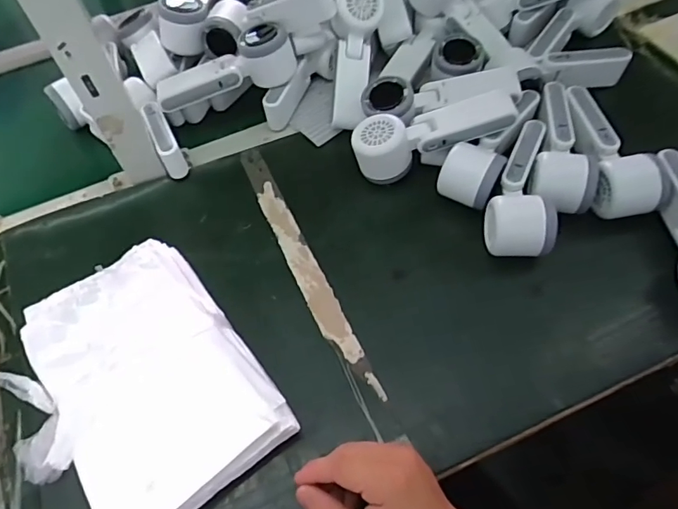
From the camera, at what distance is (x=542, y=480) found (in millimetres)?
1056

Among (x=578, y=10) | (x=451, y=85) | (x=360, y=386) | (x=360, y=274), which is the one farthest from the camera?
(x=578, y=10)

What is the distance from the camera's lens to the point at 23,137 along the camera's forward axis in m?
1.748

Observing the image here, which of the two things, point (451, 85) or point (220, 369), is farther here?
point (451, 85)

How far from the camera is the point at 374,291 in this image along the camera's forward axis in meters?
0.480

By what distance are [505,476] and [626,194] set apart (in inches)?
31.85

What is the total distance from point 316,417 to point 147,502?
0.472ft

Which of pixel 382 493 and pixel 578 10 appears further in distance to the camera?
pixel 578 10

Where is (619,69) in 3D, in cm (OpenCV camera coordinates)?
(32.1, -21.2, 58.1)

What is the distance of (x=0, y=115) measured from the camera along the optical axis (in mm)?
1712

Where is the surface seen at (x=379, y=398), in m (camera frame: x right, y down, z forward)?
(0.035, 0.125, 0.428)

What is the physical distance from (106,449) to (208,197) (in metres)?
0.282

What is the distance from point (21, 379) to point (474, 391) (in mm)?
381

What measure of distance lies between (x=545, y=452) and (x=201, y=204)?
0.892 metres

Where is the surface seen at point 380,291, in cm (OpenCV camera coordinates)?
(4.0, 3.6, 48.1)

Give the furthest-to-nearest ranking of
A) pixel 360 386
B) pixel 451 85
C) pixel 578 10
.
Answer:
pixel 578 10
pixel 451 85
pixel 360 386

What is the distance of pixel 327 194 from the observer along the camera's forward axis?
54.8 centimetres

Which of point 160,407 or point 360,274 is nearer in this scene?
point 160,407

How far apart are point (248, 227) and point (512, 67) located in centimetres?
33.4

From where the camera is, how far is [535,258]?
18.93 inches

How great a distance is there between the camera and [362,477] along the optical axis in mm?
335

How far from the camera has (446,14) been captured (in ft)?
1.995

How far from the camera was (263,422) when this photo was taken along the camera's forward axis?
377 millimetres
